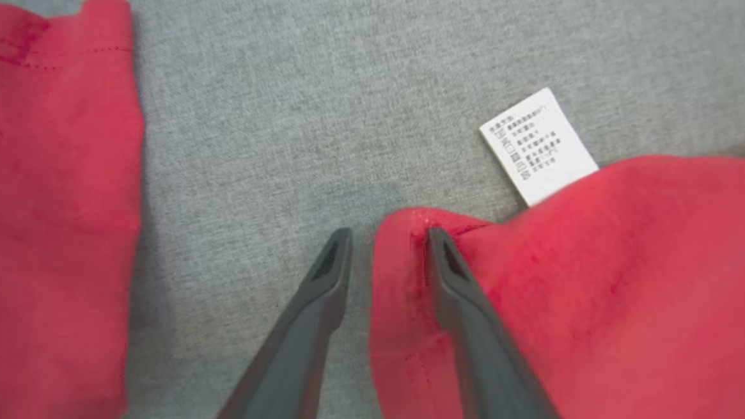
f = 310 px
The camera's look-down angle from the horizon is 89 deg.
